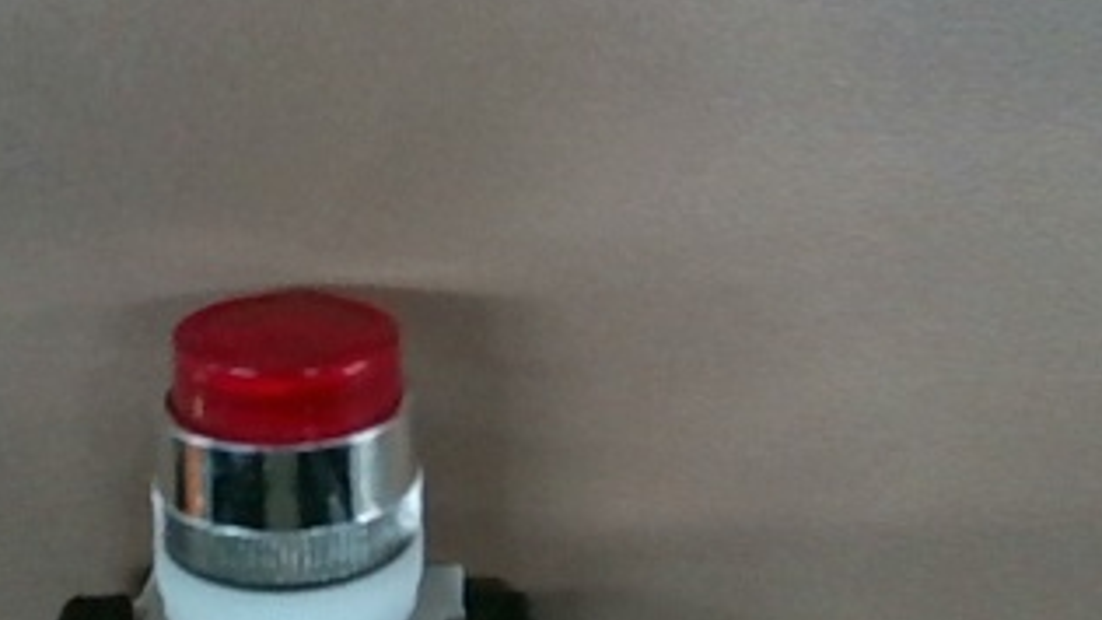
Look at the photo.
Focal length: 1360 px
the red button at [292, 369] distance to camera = 13 centimetres.
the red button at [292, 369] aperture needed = 2 centimetres.
